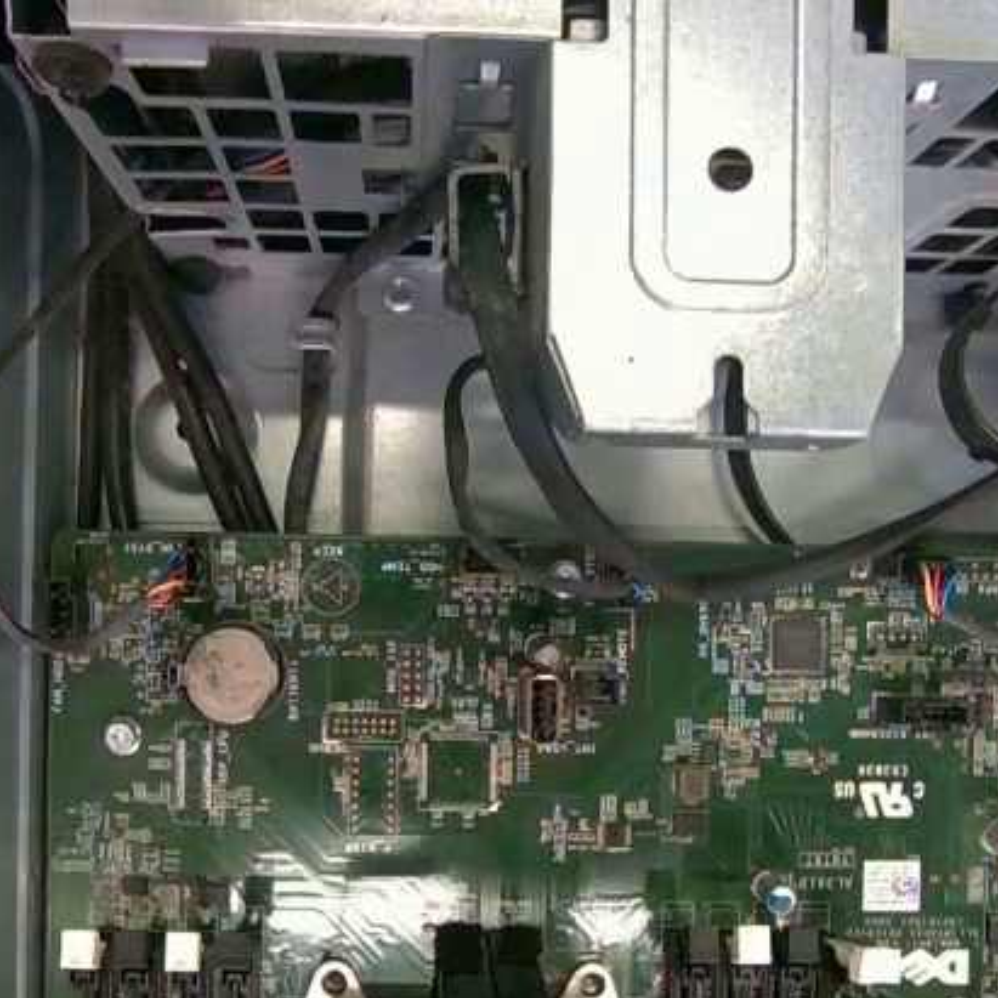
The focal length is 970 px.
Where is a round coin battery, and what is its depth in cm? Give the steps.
Position in the image: (234, 671)
Opposite edges: (204, 630), (261, 717)
Size in pixels = √((261 − 204)² + (717 − 630)²) = 104 px
Physical size ≈ 2.2 cm
Distance = focal length × physical size / size in pixels = 970 × 2.2 / 104 = 20.5 cm
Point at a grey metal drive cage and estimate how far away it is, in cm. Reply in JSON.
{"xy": [732, 197], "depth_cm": 12.7}
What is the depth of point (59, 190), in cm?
20.3
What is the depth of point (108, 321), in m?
0.22
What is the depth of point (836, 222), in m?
0.13
